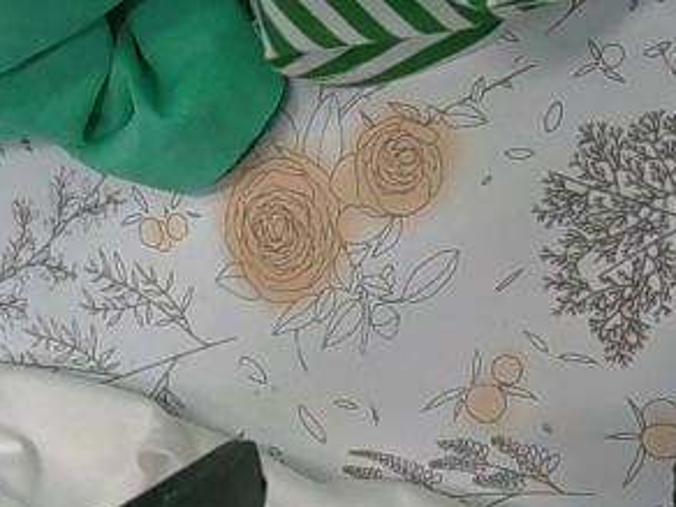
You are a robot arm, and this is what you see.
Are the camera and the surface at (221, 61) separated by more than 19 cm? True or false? True.
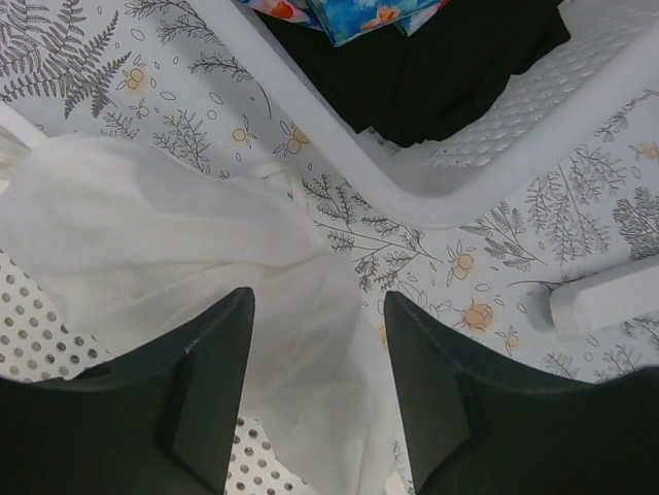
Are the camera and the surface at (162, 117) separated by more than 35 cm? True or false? False.
